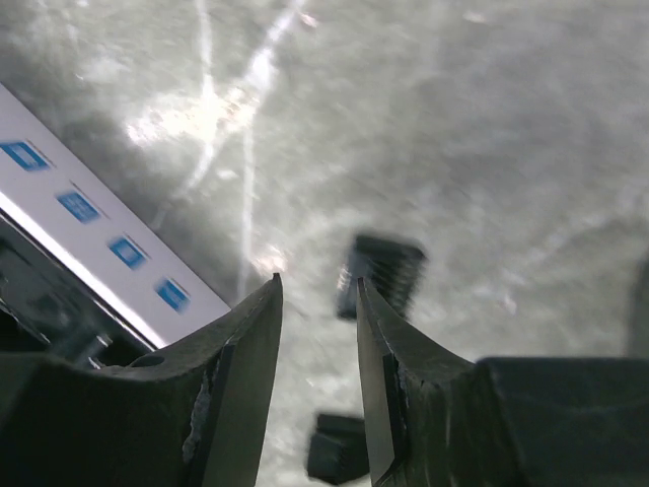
<question>Checking: how far is pixel [496, 430] from my camera right now (cm)?</question>
<answer>Around 3.3cm</answer>
<question>Checking: how far is pixel [461, 200] from my camera right now (cm)?</question>
<answer>Around 21.2cm</answer>
<question>Checking: how far is pixel [417, 55] from my camera right now (cm)?</question>
<answer>Around 19.0cm</answer>
<question>Checking: how far is pixel [190, 221] from my camera right now (cm)?</question>
<answer>Around 21.7cm</answer>
<question>Checking: how far is pixel [337, 101] from my camera right now (cm)?</question>
<answer>Around 19.7cm</answer>
<question>Checking: how far is pixel [451, 177] from my camera right now (cm)?</question>
<answer>Around 20.9cm</answer>
<question>More than 8.4cm between the camera and pixel [83, 352]?</question>
<answer>Yes</answer>
<question>In three-dimensional space, how far apart are pixel [417, 55] and pixel [83, 352] (cm)?</question>
<answer>Around 21.0cm</answer>
